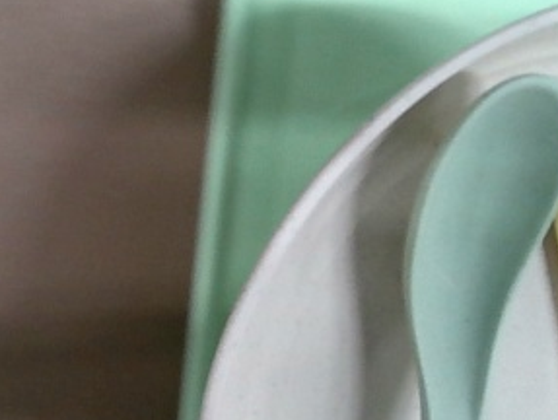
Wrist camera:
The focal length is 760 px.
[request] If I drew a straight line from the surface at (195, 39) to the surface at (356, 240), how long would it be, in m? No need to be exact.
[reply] 0.08 meters
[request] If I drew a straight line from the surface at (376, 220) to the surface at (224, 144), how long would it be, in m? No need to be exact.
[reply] 0.06 meters
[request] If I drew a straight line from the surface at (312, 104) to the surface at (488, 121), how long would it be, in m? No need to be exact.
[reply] 0.07 meters
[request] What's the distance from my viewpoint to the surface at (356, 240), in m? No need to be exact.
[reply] 0.17 meters
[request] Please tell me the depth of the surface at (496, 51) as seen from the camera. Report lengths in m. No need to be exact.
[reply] 0.15 meters
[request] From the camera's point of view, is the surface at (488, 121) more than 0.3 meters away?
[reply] nope
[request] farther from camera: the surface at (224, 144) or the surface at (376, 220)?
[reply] the surface at (224, 144)
